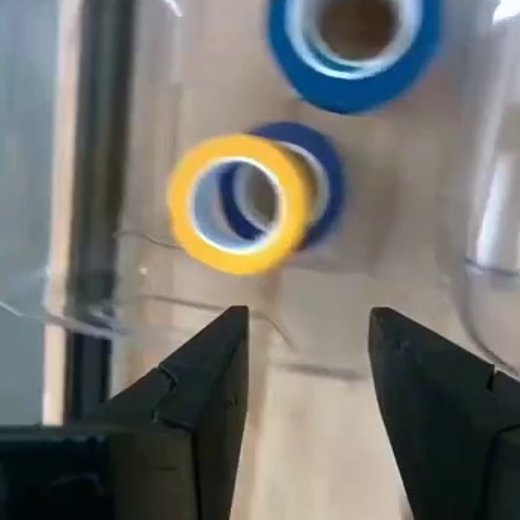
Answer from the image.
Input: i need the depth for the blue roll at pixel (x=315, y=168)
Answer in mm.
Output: 223 millimetres
